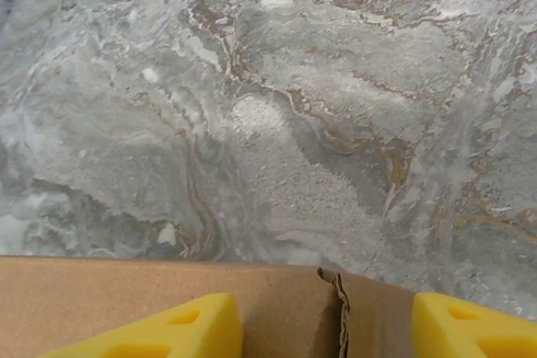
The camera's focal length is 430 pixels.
Relative to the camera, the cardboard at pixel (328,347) sits at a depth of 100 mm.
In the gripper's frame, the cardboard sits relative to its pointing line, up or down, at 12 mm down.
